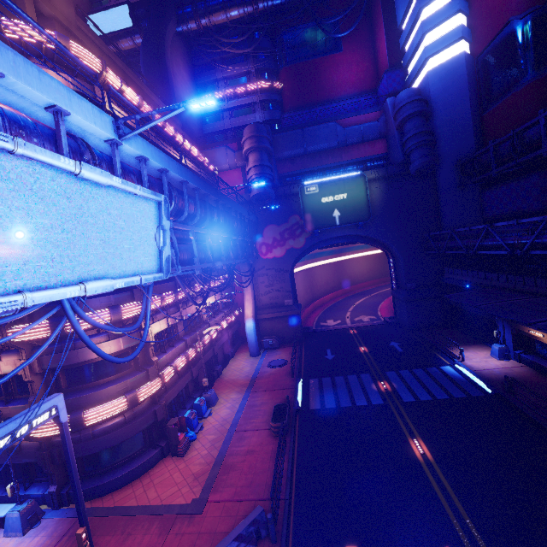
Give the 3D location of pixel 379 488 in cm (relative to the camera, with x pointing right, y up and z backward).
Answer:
(471, -959, -1220)

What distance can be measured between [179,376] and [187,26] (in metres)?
44.8

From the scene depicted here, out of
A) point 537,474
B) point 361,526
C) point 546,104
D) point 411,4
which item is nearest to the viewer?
point 361,526

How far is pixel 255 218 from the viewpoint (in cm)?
3131

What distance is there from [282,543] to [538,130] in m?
27.9

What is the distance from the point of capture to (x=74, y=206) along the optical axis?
6367mm

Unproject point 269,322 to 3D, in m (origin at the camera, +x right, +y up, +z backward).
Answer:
(-0.47, -6.04, -33.62)

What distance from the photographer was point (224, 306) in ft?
110

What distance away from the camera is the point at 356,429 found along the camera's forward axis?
53.5 ft

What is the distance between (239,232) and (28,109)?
18.6m

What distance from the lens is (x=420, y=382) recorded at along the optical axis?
20344mm

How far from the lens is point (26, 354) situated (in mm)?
13203

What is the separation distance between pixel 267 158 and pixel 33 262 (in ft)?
91.5

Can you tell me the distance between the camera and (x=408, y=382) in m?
20.6

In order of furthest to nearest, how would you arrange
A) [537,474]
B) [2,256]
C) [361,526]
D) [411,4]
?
[411,4] → [537,474] → [361,526] → [2,256]

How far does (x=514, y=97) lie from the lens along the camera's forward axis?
22344 mm

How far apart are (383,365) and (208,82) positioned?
152 feet

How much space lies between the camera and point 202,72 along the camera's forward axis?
42.8 metres

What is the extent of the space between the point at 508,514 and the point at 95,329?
19.7 m

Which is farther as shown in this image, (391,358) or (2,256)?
(391,358)

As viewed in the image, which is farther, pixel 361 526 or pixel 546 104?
pixel 546 104

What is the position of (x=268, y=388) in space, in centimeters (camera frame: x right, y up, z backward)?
(-39, -956, -2273)

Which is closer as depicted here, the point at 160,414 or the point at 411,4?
the point at 160,414
